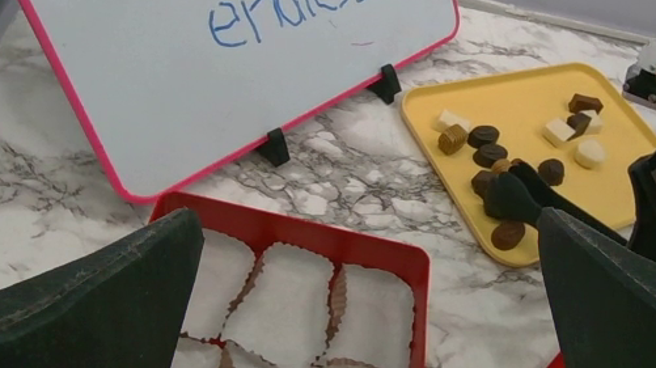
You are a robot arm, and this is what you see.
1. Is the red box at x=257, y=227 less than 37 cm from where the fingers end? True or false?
true
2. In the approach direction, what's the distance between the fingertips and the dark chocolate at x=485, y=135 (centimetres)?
approximately 30.6 cm
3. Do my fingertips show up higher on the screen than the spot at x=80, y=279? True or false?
true
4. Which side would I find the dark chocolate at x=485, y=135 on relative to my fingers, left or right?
right
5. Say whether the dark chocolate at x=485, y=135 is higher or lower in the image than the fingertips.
higher
